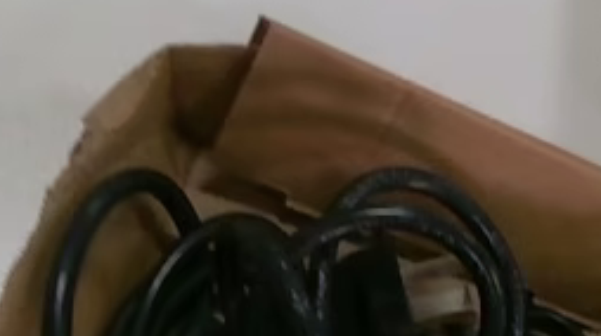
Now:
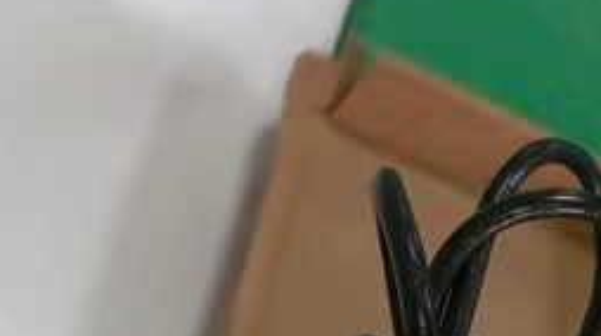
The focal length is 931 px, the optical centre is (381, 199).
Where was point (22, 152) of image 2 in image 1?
out of view
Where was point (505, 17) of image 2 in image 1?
out of view
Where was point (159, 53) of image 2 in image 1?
out of view
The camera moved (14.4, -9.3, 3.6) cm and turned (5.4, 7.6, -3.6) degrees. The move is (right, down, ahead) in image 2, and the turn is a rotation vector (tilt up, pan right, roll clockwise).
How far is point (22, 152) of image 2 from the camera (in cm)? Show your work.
Same point in image 1: out of view, so can't triangulate
Depth by eye ~ 38.1 cm
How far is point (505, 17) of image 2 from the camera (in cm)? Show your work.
Same point in image 1: out of view, so can't triangulate
Depth by eye ~ 55.9 cm
